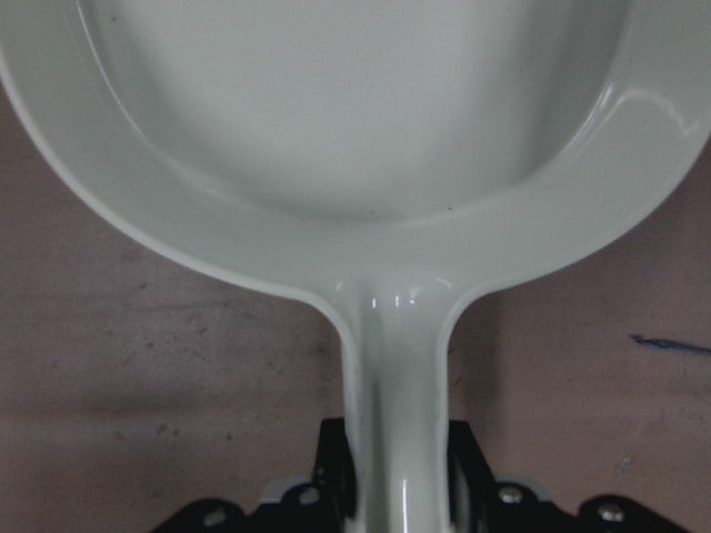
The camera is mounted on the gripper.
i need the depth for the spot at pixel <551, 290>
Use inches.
The camera is separated from the spot at pixel <551, 290> by 9 inches.
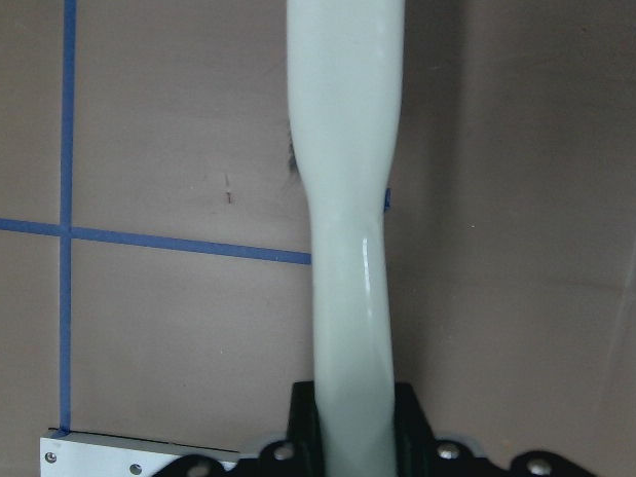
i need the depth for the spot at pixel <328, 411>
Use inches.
The camera is separated from the spot at pixel <328, 411> by 5 inches.
